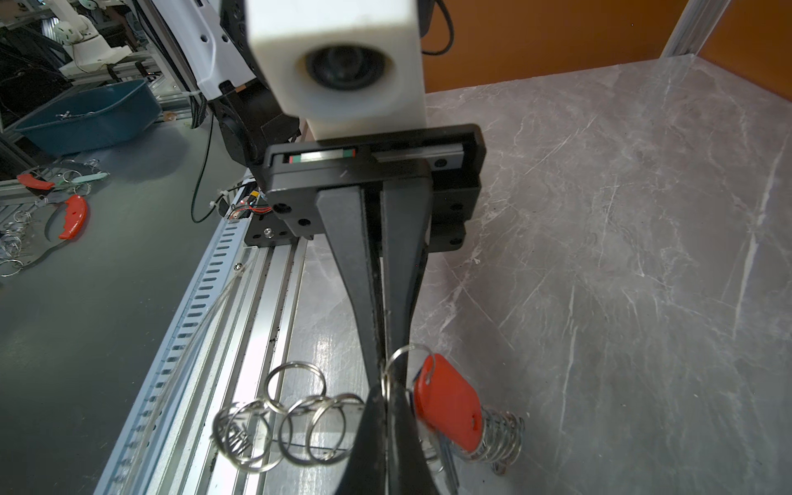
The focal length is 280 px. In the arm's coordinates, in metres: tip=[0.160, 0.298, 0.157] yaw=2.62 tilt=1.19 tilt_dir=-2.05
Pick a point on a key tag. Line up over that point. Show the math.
Key tag: at (446, 397)
Spot straight below the gripper: (404, 452)
Gap right in the picture: about 0.022 m
Gap up in the picture: about 0.000 m
Picture right, in the arm's axes = (cos(yaw), sin(yaw)) = (cos(2.62), sin(2.62)) = (-0.867, 0.498)
Picture up, in the arm's axes = (-sin(yaw), cos(yaw)) = (-0.498, -0.867)
Move = gap right * picture right + gap up * picture up = 0.022 * (-0.867, 0.498) + 0.000 * (-0.498, -0.867) = (-0.019, 0.011) m
Target = tip + move = (0.160, 0.298) + (-0.019, 0.011) = (0.141, 0.309) m
Distance to move = sqrt((-0.019)^2 + 0.011^2) = 0.022 m
Lined up before the move (within 0.02 m)? 0.022 >= 0.02, so no
